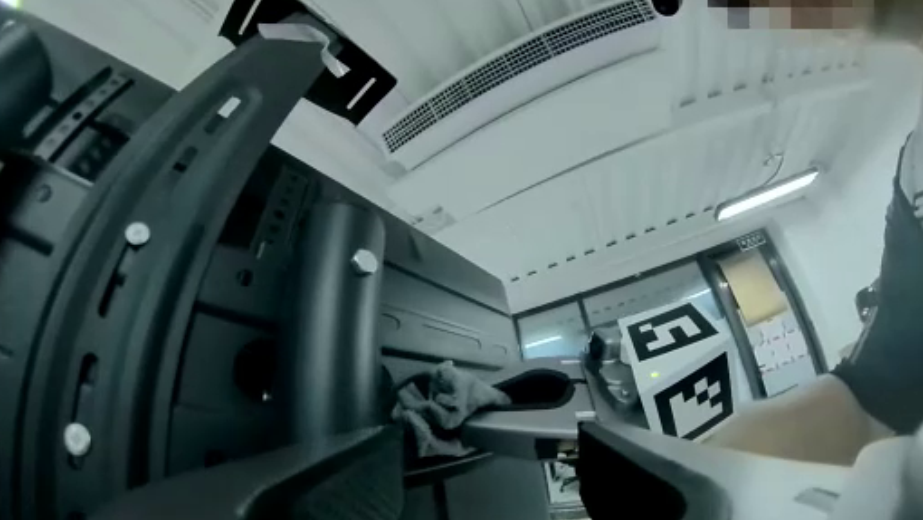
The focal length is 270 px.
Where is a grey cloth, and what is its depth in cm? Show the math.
Position in the image: (440, 399)
Opposite edges: (415, 440), (472, 375)
Span in pixels = √((472 - 415)² + (440 - 375)²) = 86 px
True span ≈ 5.8 cm
Distance from the camera = focal length · true span / span in pixels = 270 · 5.8 / 86 = 18.2 cm
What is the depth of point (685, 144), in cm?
176.3
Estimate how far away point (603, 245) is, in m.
3.114
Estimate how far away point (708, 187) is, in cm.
226.3
